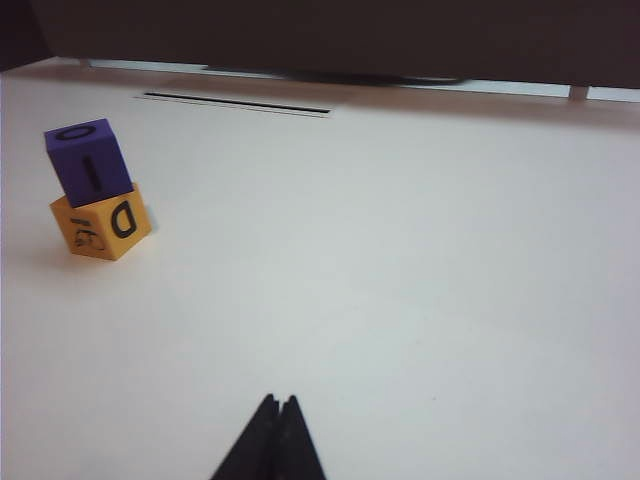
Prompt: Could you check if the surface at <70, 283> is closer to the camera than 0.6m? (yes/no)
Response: yes

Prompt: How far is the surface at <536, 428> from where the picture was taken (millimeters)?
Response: 241mm

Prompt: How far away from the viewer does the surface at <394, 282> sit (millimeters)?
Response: 347mm

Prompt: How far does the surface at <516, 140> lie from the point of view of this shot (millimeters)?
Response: 545mm

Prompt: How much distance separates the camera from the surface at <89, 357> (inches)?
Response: 12.0in

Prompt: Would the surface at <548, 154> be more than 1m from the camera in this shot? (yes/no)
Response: no

